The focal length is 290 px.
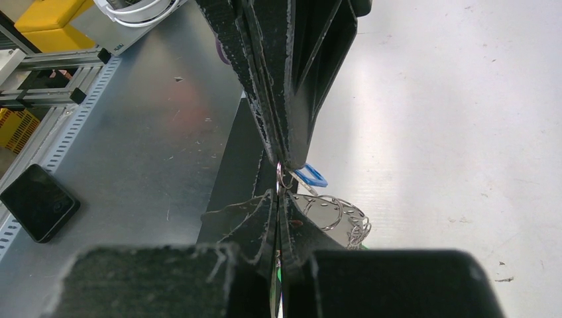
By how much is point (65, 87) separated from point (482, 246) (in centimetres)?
84.6

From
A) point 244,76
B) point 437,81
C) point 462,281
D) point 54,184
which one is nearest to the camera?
point 462,281

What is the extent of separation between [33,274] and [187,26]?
0.56 meters

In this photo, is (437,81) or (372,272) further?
(437,81)

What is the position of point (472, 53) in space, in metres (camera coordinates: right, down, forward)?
(0.299, -0.170, 0.444)

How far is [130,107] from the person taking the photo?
56.5 cm

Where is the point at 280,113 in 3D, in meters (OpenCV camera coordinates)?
(0.000, -0.020, 0.119)

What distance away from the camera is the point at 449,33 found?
0.47m

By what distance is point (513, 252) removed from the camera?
0.30m

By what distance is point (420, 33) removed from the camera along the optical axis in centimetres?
49.0

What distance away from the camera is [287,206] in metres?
0.12

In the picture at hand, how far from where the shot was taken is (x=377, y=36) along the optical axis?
1.667 feet

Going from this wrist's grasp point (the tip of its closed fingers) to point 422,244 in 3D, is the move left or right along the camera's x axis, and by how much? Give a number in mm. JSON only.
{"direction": "right", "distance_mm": 162}

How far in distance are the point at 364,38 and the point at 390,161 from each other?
10.15 inches

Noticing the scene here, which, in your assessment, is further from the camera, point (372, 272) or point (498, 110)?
point (498, 110)

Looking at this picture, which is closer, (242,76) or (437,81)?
(242,76)

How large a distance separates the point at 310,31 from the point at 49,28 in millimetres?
2454

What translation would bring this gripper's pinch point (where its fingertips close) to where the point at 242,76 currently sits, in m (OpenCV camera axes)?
(-0.014, -0.052, -0.033)

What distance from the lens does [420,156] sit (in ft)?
1.24

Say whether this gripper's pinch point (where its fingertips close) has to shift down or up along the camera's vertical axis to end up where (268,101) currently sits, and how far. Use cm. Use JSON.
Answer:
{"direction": "up", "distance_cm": 4.3}

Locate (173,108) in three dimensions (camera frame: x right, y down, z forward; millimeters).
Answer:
(-203, -98, 535)

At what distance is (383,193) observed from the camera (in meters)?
0.36

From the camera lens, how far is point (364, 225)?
34.6 cm

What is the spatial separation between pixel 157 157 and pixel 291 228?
448 millimetres

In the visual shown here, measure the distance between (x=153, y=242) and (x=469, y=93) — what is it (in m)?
0.50

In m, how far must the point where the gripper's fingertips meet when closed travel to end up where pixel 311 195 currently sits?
0.24

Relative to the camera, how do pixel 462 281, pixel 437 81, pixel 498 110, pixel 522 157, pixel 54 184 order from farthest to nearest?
pixel 54 184, pixel 437 81, pixel 498 110, pixel 522 157, pixel 462 281
